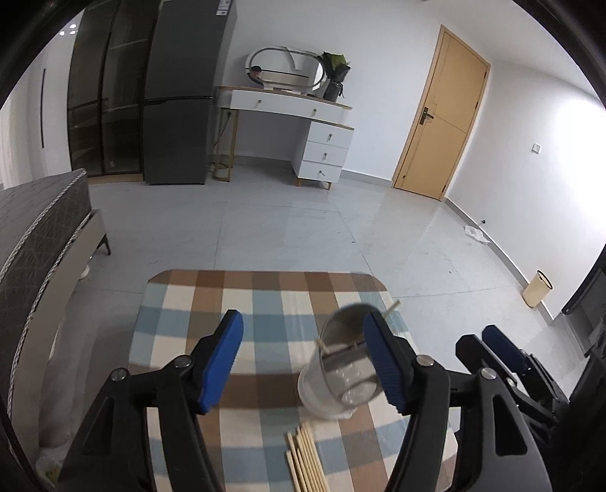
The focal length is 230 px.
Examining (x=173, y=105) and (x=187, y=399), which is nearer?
(x=187, y=399)

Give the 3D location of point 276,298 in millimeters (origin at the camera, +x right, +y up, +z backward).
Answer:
(-55, -84, -488)

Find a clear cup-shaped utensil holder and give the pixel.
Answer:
[341, 363]

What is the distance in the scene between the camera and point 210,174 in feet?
5.51

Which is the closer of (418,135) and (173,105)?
(173,105)

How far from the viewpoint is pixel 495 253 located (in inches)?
75.86

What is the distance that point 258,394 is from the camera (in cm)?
32.4

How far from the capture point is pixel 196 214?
1.24 m

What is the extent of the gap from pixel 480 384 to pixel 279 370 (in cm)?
35.4

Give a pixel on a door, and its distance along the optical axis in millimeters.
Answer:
(443, 117), 1897 millimeters

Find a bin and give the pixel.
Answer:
[536,288]

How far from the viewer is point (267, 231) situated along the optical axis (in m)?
1.26

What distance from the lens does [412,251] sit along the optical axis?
4.805ft

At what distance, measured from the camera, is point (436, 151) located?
7.205 ft

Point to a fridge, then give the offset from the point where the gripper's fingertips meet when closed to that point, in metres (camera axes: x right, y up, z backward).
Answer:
(178,98), offset (-0.770, 1.028, -0.922)

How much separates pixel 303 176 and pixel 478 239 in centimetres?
197.3

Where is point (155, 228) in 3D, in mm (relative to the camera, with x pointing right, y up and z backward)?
(-791, 160, -1073)

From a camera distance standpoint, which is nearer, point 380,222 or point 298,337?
point 298,337

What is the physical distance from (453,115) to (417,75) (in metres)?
0.70

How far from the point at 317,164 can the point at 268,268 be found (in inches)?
39.72

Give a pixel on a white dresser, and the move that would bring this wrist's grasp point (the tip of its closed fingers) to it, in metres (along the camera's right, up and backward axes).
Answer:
[303, 129], offset (0.011, 1.037, -1.493)

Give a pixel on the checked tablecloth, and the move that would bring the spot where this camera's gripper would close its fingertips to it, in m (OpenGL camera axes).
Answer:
(265,299), offset (-0.075, -0.051, -0.347)

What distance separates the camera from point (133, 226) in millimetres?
1039
